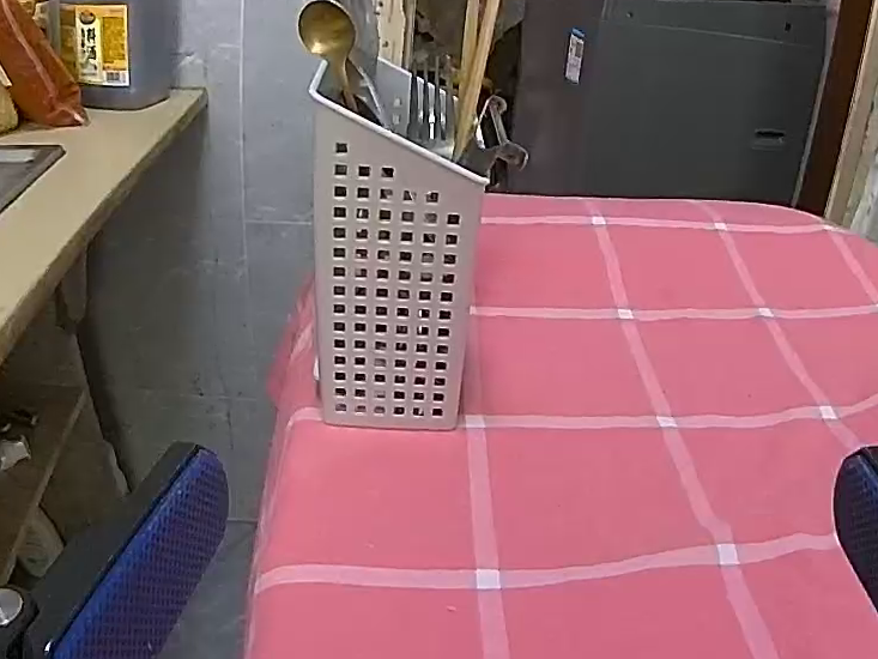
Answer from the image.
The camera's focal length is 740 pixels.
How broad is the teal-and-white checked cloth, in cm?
The camera can't see the teal-and-white checked cloth from here.
How much distance separates the camera from the pink checked cloth seen at column 664, row 544, in cm?
It's about 30.1 centimetres away.
